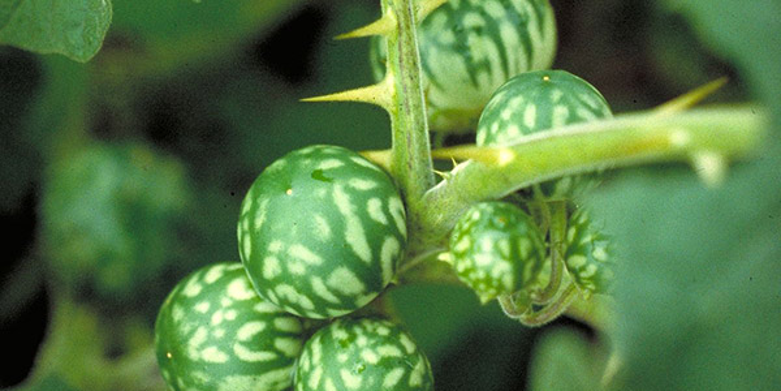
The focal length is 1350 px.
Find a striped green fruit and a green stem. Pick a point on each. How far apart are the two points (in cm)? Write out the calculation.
Striped green fruit: at (322, 232), depth ≈ 19.4 cm
Green stem: at (586, 154), depth ≈ 16.5 cm
Difference across the image ≈ 3.5 cm
Depth difference = 19.4 - 16.5 = 2.9 cm
Straight-line distance = sqrt(difference across the image^2 + depth difference^2) = sqrt(3.5^2 + 2.9^2) = 4.5 cm
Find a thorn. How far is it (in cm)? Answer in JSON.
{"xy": [361, 95], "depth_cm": 20.0}
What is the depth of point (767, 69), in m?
0.149
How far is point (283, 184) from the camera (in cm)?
20.0
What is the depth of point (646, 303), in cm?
14.6
